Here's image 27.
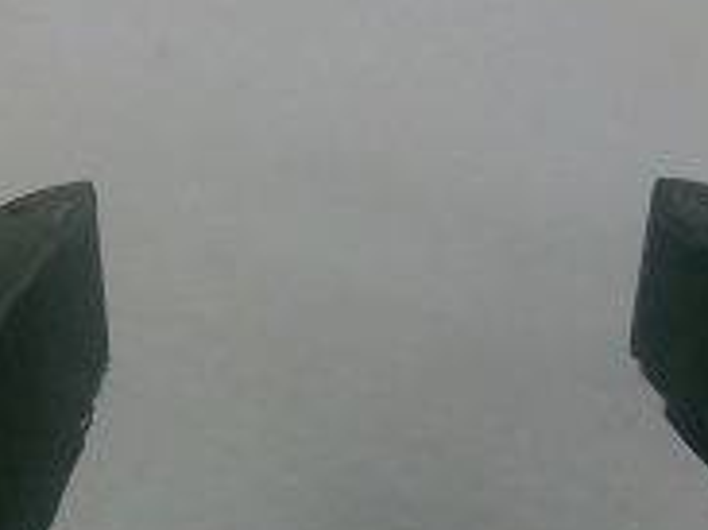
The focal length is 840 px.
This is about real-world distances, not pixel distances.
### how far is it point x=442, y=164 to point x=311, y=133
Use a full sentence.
A straight line from point x=442, y=164 to point x=311, y=133 would be 3.1cm long.

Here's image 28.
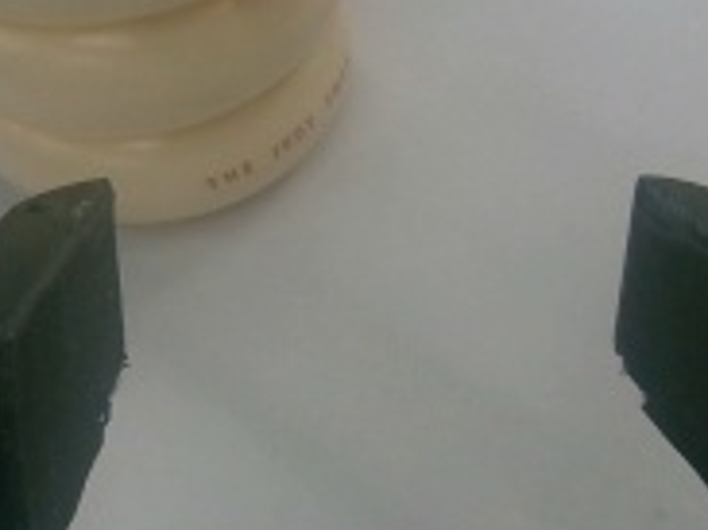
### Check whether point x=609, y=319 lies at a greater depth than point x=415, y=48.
No

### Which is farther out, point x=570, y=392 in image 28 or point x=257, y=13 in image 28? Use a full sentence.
Of point x=570, y=392 in image 28 and point x=257, y=13 in image 28, the one farther from the camera is point x=570, y=392 in image 28.

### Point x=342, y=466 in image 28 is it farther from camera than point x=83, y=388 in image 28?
Yes

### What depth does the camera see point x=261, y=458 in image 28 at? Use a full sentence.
The camera sees point x=261, y=458 in image 28 at a depth of 18.2cm.

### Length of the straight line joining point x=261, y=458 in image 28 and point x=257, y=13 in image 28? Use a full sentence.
The direct distance between point x=261, y=458 in image 28 and point x=257, y=13 in image 28 works out to 9.3cm.

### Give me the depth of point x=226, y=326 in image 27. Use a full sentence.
Along the camera's viewing axis, point x=226, y=326 in image 27 is 16.5cm out.

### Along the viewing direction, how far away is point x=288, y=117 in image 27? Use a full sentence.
The z-distance from the camera to point x=288, y=117 in image 27 is 19.6cm.

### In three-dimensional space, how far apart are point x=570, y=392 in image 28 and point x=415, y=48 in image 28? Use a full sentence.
The Euclidean distance from point x=570, y=392 in image 28 to point x=415, y=48 in image 28 measures 11.2cm.

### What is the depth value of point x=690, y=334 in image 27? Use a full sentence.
The depth of point x=690, y=334 in image 27 is 9.1cm.

